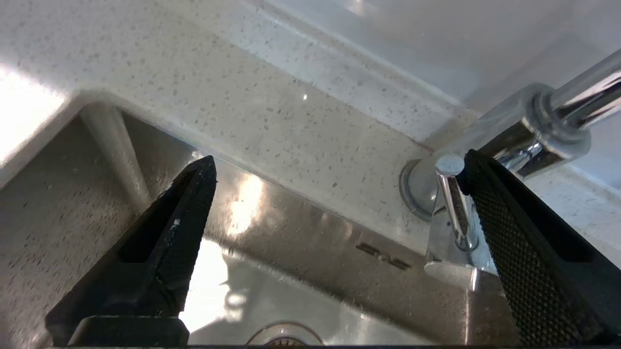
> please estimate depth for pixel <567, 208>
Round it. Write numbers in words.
forty centimetres
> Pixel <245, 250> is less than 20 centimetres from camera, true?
no
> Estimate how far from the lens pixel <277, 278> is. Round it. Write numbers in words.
forty-one centimetres
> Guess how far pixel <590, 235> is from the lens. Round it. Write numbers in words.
forty-two centimetres
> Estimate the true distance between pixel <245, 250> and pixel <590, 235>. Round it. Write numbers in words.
forty-seven centimetres
